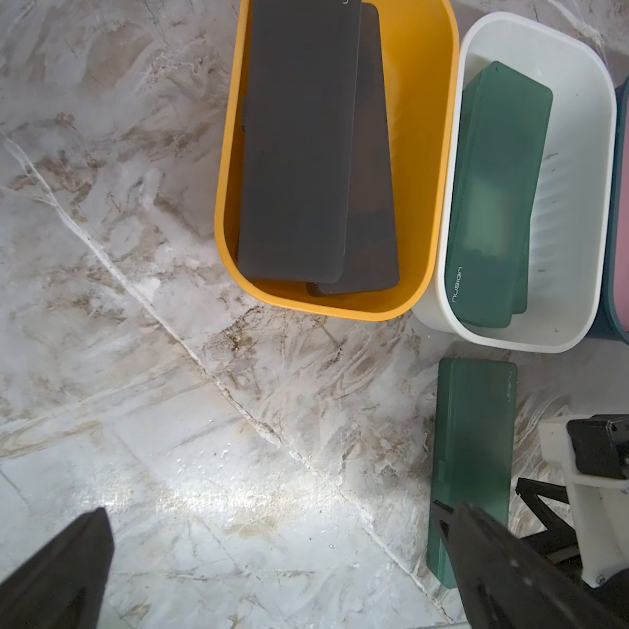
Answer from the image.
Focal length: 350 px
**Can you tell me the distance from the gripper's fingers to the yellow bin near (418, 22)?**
about 34.7 cm

